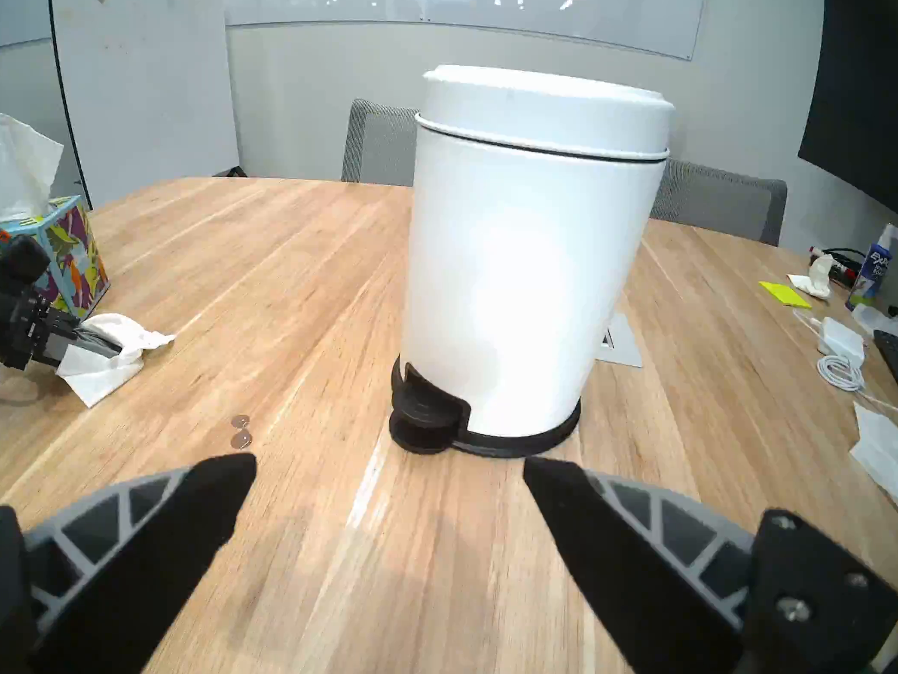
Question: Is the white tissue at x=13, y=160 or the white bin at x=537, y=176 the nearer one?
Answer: The white bin, by the look of it.

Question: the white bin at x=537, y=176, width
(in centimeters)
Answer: About 14.7cm across.

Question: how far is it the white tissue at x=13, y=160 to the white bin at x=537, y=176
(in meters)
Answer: 0.531m or so.

